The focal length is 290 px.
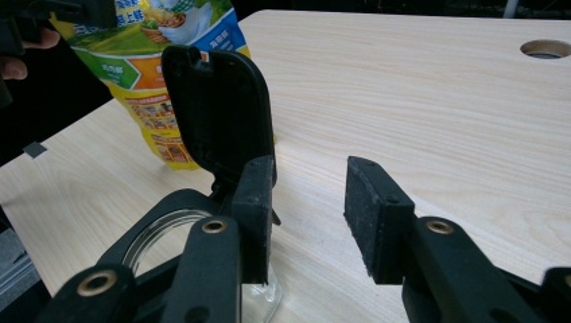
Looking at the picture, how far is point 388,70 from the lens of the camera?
384 millimetres

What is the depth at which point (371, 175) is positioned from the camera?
2.94 inches

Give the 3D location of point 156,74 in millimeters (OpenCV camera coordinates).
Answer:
(-104, -70, 237)

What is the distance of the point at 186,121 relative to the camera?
0.559ft

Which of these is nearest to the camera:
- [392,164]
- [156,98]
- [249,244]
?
[249,244]

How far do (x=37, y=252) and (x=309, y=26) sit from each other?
521mm

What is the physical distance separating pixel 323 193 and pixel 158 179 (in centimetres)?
18.6

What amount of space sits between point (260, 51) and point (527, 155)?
0.409m

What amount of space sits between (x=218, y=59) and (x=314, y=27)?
47.0 centimetres

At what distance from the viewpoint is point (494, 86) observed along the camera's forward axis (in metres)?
0.319

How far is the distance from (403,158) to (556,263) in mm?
128

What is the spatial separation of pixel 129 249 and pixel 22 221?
26.2 centimetres

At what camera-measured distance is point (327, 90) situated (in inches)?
14.96

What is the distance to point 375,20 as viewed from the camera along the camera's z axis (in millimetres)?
505

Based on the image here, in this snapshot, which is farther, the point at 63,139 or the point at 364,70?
the point at 63,139

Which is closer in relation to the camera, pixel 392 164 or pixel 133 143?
pixel 392 164

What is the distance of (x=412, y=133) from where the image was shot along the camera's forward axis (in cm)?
29.3

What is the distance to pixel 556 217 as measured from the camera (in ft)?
0.674

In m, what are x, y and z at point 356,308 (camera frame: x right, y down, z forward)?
(0.047, 0.097, 0.191)

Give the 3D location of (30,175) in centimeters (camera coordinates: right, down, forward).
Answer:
(-33.9, 1.9, 38.6)

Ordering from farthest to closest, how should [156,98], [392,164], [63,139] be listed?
[63,139], [392,164], [156,98]

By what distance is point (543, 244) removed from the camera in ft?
0.639
